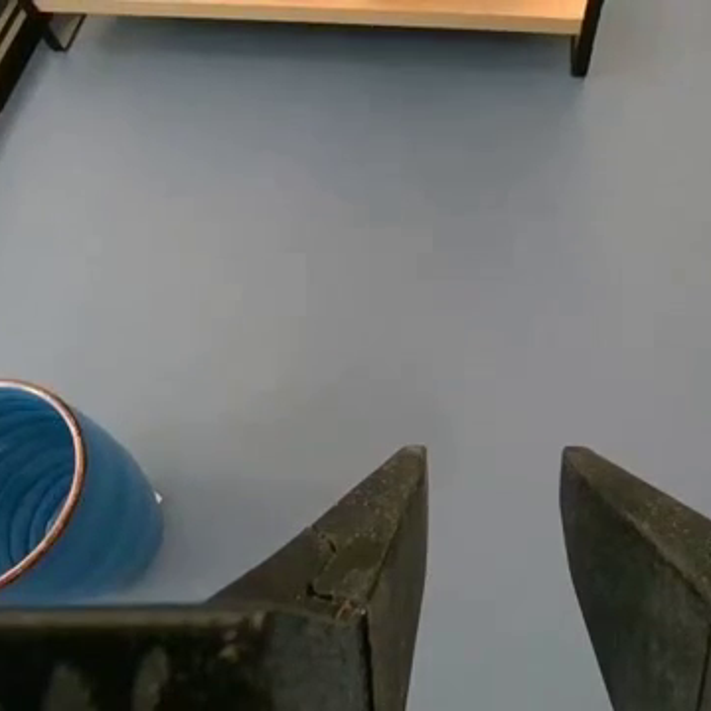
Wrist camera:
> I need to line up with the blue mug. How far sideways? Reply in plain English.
The left/right displacement of the blue mug relative to the tool tip is 0.216 m left.
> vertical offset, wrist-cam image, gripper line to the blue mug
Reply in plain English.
In the eye-in-hand camera, the up/down gap between the gripper's aim and the blue mug is 0.116 m down.
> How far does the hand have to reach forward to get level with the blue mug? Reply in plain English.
In the gripper's forward direction, the gap from the tips to the blue mug measures 0.160 m.
